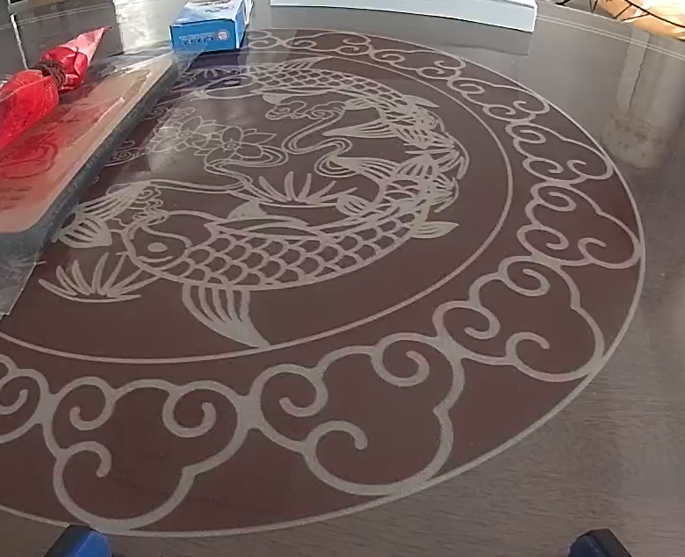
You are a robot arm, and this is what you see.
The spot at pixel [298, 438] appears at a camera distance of 12.7cm.
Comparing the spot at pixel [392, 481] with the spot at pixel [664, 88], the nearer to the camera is the spot at pixel [392, 481].
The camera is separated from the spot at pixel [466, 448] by 12.5cm.
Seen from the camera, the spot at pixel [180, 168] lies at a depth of 21.5cm.
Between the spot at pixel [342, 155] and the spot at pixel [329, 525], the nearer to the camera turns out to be the spot at pixel [329, 525].
